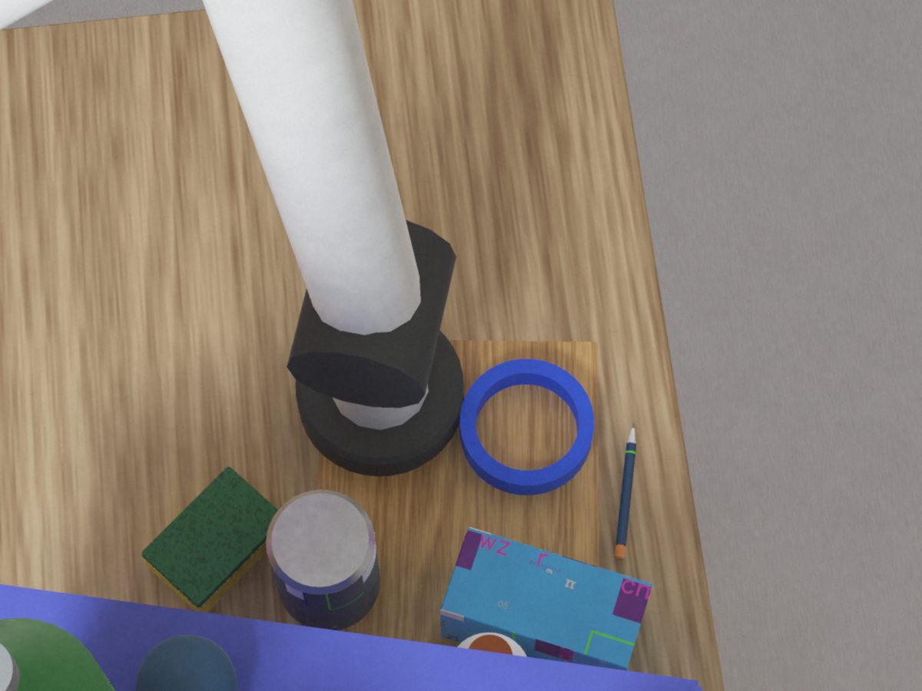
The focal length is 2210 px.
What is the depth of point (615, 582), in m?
1.521
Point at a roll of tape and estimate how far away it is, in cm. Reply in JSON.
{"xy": [534, 377], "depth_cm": 164.0}
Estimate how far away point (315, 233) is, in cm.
129.7
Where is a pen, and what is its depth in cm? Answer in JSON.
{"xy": [625, 496], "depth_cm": 161.6}
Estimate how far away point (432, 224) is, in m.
1.705
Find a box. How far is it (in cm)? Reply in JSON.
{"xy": [543, 603], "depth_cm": 151.6}
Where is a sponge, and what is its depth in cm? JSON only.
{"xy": [212, 541], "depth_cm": 157.9}
